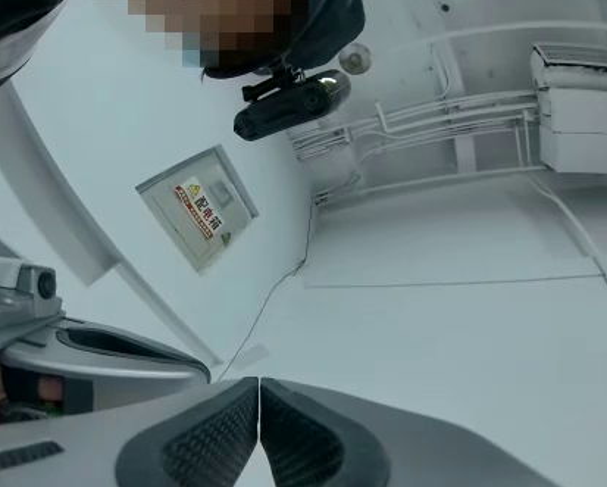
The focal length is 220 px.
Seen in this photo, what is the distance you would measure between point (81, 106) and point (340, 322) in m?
1.474

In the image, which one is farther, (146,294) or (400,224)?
(400,224)

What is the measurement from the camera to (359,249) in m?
1.533

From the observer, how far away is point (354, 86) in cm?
164.4

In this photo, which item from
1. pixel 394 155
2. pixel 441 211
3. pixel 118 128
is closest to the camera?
pixel 118 128

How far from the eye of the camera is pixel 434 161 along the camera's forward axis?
5.575 feet

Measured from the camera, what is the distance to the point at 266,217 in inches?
55.31

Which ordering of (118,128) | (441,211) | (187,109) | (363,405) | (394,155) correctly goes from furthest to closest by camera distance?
(394,155)
(441,211)
(187,109)
(118,128)
(363,405)

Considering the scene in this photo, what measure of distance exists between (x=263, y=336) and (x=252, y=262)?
0.413 metres

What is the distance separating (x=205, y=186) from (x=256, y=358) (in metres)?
0.930

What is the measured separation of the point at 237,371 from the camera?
999mm

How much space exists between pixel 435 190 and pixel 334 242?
903 mm

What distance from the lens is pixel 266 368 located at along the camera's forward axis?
98.2 centimetres

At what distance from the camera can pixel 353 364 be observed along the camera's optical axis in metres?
0.868

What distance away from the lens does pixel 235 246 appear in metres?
1.135

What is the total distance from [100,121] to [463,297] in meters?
1.685

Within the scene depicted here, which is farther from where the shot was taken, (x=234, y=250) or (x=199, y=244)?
(x=234, y=250)

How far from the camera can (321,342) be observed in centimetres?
102.3

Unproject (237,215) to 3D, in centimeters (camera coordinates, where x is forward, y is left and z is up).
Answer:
(122.2, 37.1, 16.4)

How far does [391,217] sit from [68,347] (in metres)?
1.845

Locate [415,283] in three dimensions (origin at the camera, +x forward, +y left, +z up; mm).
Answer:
(1111, -581, -193)

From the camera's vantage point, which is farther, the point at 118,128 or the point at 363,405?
the point at 118,128

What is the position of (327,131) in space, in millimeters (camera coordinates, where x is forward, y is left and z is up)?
(1723, -207, 890)
